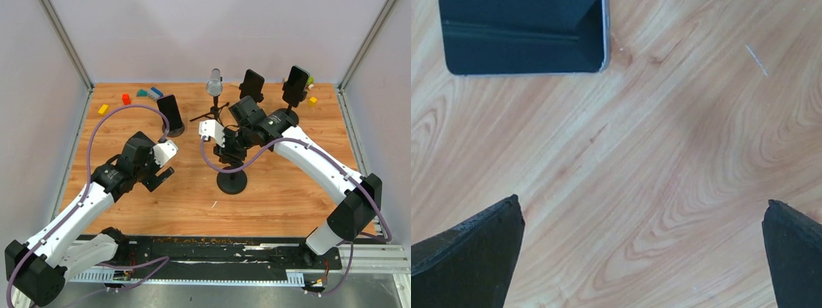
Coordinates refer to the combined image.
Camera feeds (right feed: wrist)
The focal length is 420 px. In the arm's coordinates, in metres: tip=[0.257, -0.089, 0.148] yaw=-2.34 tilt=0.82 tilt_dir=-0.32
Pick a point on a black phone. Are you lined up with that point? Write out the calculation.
Black phone: pixel (522, 22)
Where the gripper would land if lowered vertically: (732, 151)
Error right in the image ≈ -0.154 m
Error up in the image ≈ 0.085 m
Image right, in the arm's axes = (cos(yaw), sin(yaw)) = (cos(-2.34), sin(-2.34)) = (-0.696, -0.718)
Image up, in the arm's axes = (-sin(yaw), cos(yaw)) = (0.718, -0.696)
Move = error right · image right + error up · image up = -0.154 · (-0.696, -0.718) + 0.085 · (0.718, -0.696) = (0.168, 0.051) m
New position = tip + move = (0.257, -0.089) + (0.168, 0.051) = (0.425, -0.038) m
Length of the move = √(0.168² + 0.051²) = 0.176 m
Lined up (within 0.02 m)? 0.176 ≥ 0.02, so no
